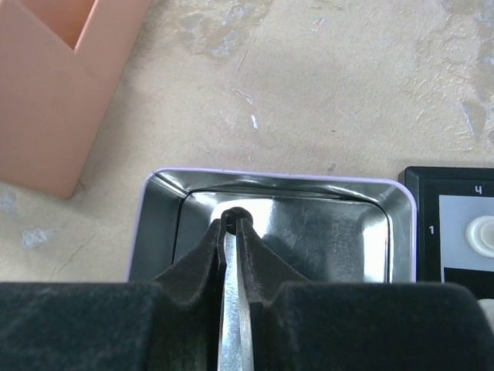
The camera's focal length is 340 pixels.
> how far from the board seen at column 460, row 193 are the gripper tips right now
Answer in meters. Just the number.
0.107
